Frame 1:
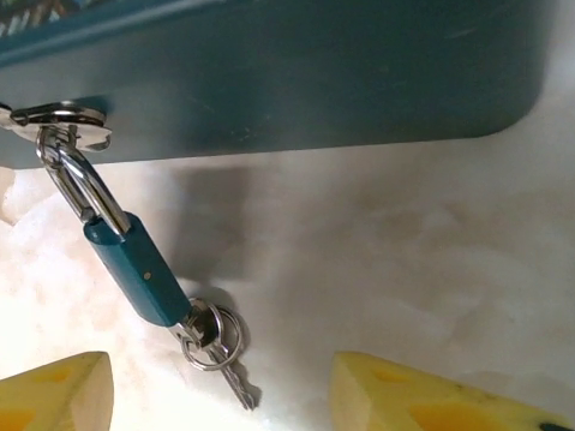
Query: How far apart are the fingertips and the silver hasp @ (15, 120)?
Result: 6.1 cm.
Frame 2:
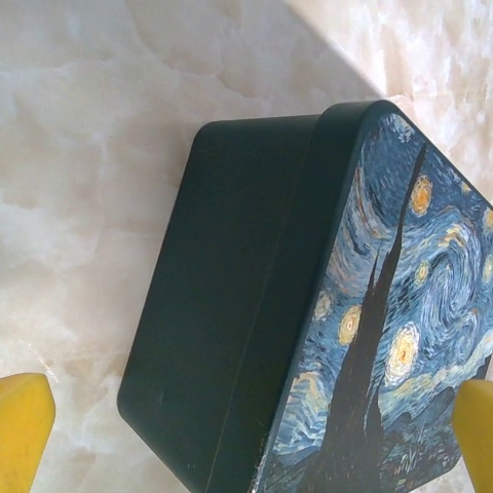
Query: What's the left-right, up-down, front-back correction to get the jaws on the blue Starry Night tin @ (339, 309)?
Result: Right: 2.3 cm, then up: 1.1 cm, then forward: 2.0 cm.
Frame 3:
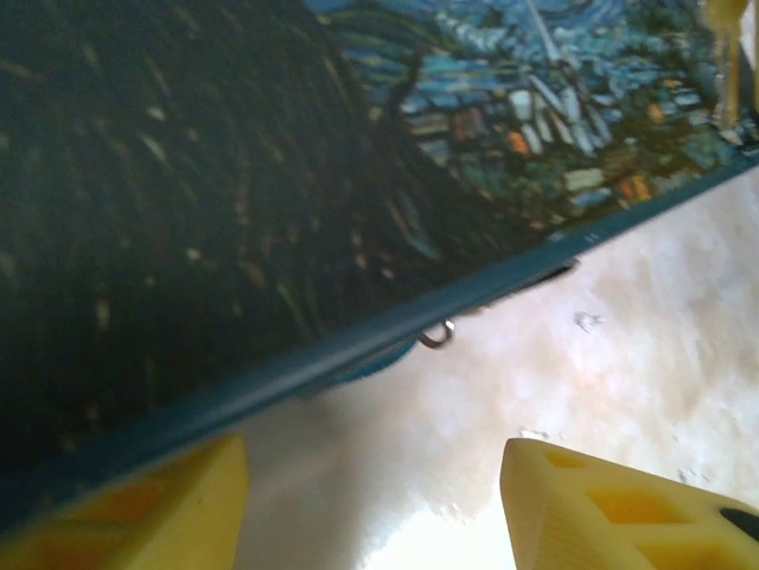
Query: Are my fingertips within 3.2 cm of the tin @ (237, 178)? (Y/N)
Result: N.
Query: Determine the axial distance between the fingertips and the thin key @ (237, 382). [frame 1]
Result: 1.6 cm.
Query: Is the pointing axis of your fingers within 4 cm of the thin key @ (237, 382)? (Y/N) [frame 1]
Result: Y.
